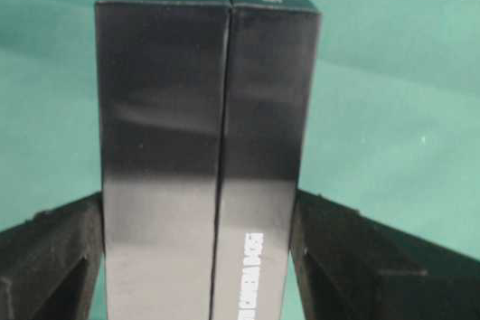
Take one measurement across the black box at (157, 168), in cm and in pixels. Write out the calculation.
Actual size ~ 2.5 cm
Edges: (102, 168), (217, 168)
Size in pixels = 217 - 102 = 115 px
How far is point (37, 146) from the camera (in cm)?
33.7
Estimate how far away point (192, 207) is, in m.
0.136
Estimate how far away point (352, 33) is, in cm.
31.5
